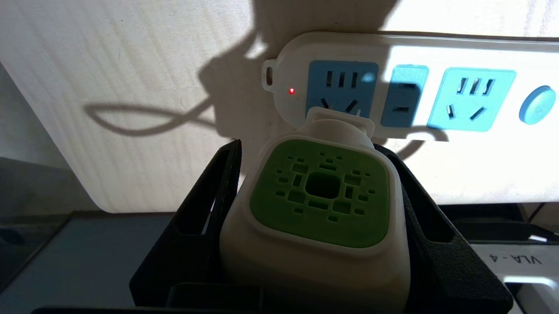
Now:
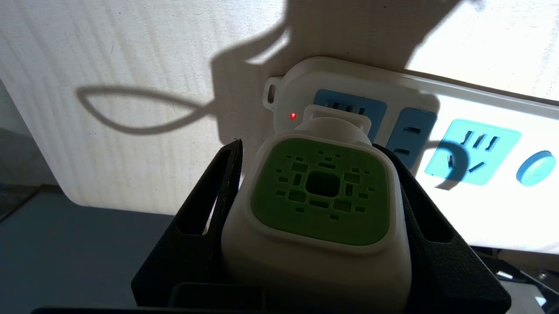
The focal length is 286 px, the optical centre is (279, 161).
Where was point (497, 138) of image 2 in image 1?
[492, 80]
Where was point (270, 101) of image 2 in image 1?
[269, 83]
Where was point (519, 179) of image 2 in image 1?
[522, 118]
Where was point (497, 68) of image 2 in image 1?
[484, 15]
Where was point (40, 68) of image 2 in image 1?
[59, 84]
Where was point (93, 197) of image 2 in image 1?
[120, 202]
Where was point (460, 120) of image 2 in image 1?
[453, 68]
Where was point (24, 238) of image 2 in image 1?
[63, 263]
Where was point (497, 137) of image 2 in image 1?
[492, 79]
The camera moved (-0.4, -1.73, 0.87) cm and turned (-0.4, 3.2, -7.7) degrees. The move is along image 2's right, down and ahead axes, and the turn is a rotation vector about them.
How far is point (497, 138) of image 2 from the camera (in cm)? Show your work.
In image 1: (492, 80)
Lens distortion: small
With the camera's turn undone = (492, 80) rotated by (0.4, -3.2, 7.7) degrees = (477, 108)
Parallax in y = 108 - 138 = -30 px
Pixels from centre = 108 - 161 = -53 px
Depth = (focal length × move down - pixels from centre × move ahead) / parallax = (286 × (-1.73) - (-53) × 0.87) / (-30) = (-494.78 - (-46.11)) / (-30) = -448.67 / (-30) = 15.0 cm
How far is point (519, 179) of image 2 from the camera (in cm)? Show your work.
In image 1: (522, 118)
Lens distortion: small
With the camera's turn undone = (522, 118) rotated by (0.4, -3.2, 7.7) degrees = (499, 148)
Parallax in y = 148 - 179 = -31 px
Pixels from centre = 148 - 161 = -13 px
Depth = (focal length × move down - pixels from centre × move ahead) / parallax = (286 × (-1.73) - (-13) × 0.87) / (-31) = (-494.78 - (-11.31)) / (-31) = -483.47 / (-31) = 15.6 cm
